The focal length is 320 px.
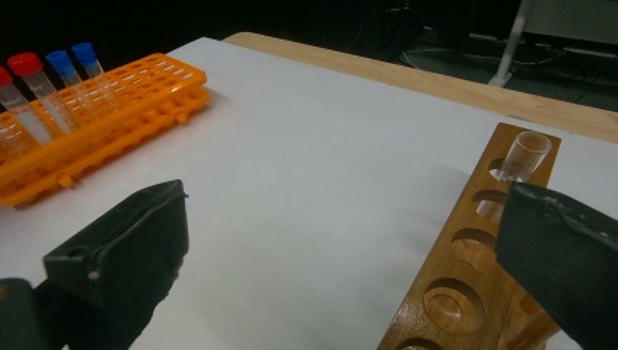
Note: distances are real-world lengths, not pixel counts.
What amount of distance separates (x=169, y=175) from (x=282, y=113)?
0.150 metres

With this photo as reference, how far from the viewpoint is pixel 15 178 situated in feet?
0.936

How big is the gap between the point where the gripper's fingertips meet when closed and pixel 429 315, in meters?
0.063

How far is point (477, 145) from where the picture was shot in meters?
0.317

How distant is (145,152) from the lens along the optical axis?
0.357 meters

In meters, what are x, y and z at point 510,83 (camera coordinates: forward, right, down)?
(1.533, 0.986, -0.441)

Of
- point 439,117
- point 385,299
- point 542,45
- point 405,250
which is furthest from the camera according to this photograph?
point 542,45

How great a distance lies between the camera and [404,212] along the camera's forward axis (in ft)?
0.868

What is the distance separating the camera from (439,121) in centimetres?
35.0

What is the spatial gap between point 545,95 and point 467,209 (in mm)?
1673

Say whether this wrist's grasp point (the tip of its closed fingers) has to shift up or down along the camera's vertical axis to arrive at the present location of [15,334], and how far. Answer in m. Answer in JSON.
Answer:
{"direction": "down", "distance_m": 0.016}

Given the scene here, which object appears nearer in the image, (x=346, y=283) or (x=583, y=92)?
(x=346, y=283)

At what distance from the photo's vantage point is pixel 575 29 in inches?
50.90

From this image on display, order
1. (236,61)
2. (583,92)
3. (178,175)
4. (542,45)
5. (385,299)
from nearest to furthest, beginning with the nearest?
1. (385,299)
2. (178,175)
3. (236,61)
4. (583,92)
5. (542,45)

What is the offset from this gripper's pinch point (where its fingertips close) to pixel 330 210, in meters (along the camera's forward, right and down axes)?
(0.161, 0.010, 0.025)

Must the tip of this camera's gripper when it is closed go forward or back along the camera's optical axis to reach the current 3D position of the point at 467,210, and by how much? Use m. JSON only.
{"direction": "forward", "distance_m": 0.044}

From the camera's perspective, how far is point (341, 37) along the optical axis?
153.2 cm

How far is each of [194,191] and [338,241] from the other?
14.9 centimetres

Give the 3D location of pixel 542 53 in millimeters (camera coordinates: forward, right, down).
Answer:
(1675, 1249, -646)

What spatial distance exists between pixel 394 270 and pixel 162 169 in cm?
25.2

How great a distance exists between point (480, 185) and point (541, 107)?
0.308 meters

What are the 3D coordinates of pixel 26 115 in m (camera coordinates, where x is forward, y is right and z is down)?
(0.283, -0.253, -0.053)

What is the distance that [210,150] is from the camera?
1.149 feet

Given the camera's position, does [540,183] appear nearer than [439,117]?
Yes

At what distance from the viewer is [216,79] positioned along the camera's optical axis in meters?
0.474

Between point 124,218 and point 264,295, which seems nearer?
point 124,218

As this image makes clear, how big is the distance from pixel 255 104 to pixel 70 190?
0.225 m
